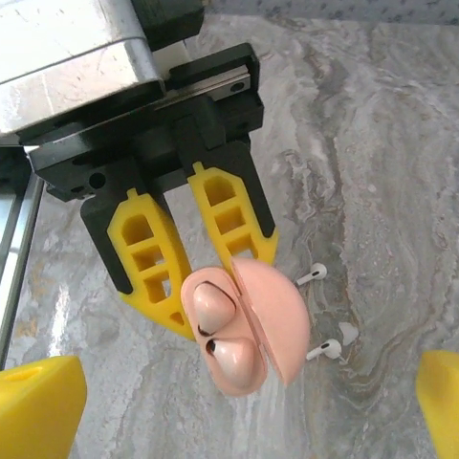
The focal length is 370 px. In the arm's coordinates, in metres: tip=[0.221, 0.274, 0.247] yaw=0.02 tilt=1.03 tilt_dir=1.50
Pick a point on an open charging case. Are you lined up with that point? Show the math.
Open charging case: at (246, 325)
Spot straight below the gripper: (233, 400)
Error right in the image ≈ 0.003 m
Error up in the image ≈ 0.023 m
Image right, in the arm's axes = (cos(yaw), sin(yaw)) = (cos(0.02), sin(0.02)) = (1.000, 0.020)
Image up, in the arm's axes = (-sin(yaw), cos(yaw)) = (-0.020, 1.000)
Move = error right · image right + error up · image up = 0.003 · (1.000, 0.020) + 0.023 · (-0.020, 1.000) = (0.003, 0.023) m
Target = tip + move = (0.221, 0.274) + (0.003, 0.023) = (0.224, 0.297) m
Distance to move = √(0.003² + 0.023²) = 0.023 m
Lined up (within 0.02 m)? 0.023 ≥ 0.02, so no
